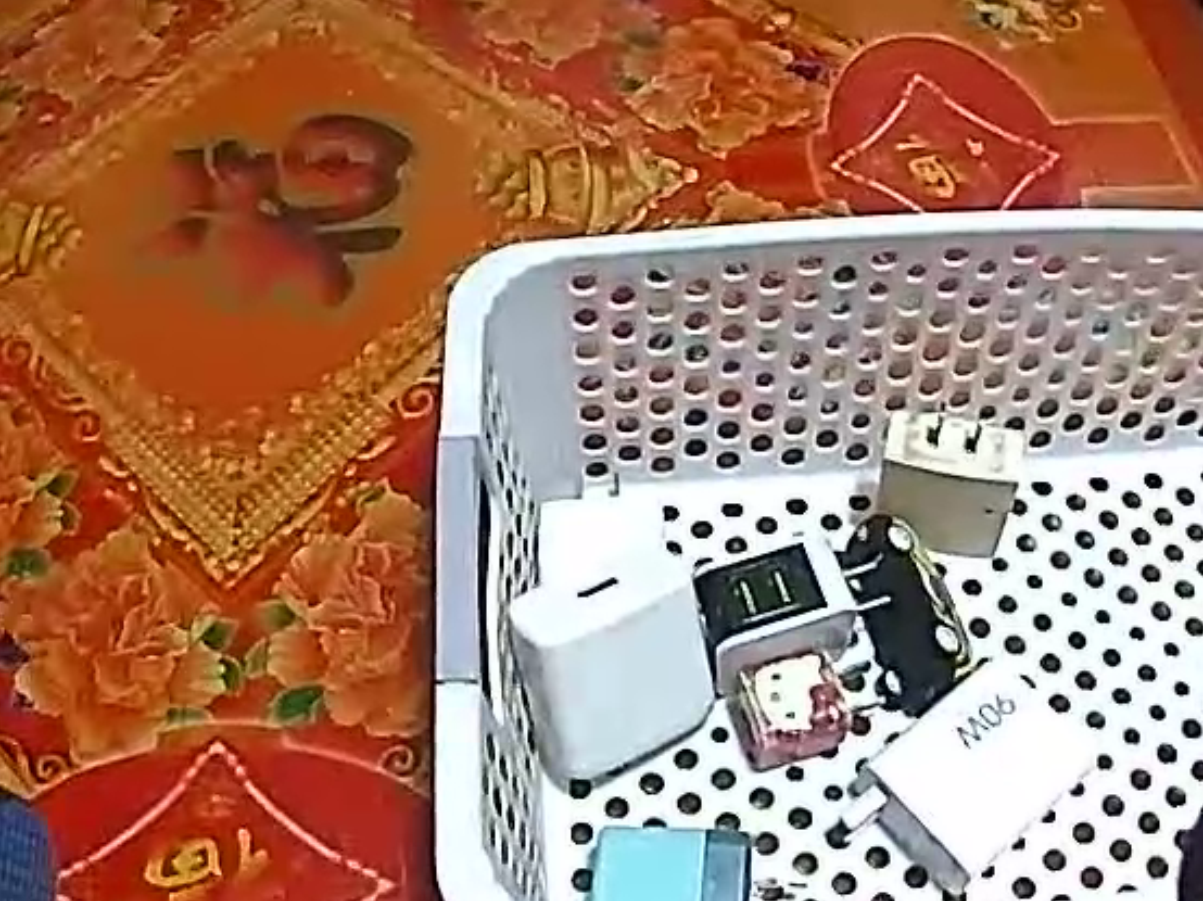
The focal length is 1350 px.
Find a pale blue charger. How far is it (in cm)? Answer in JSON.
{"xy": [669, 889], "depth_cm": 37.9}
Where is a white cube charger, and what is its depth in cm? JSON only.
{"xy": [611, 639], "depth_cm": 39.5}
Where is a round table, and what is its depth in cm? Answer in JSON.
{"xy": [220, 259], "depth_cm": 58.6}
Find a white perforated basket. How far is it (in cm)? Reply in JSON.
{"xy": [1006, 259], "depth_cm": 42.1}
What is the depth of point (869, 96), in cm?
63.4
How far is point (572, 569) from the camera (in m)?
0.459
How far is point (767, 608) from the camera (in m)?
0.414
